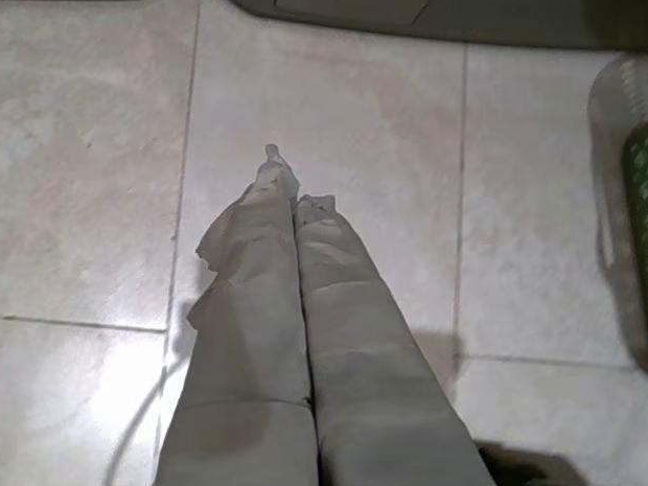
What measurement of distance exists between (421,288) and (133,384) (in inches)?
14.01

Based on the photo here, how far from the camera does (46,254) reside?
2.458 feet

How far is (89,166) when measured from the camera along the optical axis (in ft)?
2.537

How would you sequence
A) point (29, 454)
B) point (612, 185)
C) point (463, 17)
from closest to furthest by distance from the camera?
point (29, 454) → point (463, 17) → point (612, 185)

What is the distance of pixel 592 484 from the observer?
2.779 ft

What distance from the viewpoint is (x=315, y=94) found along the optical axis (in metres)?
0.846

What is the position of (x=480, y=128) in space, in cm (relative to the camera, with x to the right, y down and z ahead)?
(19.0, -14.4, 88.7)

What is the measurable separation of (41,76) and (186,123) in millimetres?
181

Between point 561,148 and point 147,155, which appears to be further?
point 561,148

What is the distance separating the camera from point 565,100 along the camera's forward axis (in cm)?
91.8

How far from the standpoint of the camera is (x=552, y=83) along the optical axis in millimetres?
918

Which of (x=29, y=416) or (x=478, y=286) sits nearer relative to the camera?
(x=29, y=416)

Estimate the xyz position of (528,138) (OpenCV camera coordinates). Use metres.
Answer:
(0.250, -0.131, 0.899)

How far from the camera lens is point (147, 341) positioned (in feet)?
2.497

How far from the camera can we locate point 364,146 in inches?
33.46

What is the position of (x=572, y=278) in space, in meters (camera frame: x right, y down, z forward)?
(0.298, 0.043, 0.884)

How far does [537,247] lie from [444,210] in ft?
0.406

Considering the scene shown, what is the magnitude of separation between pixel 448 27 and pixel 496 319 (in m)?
0.353

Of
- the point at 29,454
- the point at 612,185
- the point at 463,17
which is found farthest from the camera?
the point at 612,185

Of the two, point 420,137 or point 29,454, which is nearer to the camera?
point 29,454

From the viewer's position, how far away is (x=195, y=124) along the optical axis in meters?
0.808

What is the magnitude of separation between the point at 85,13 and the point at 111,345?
0.401 m

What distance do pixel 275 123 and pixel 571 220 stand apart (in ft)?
1.264
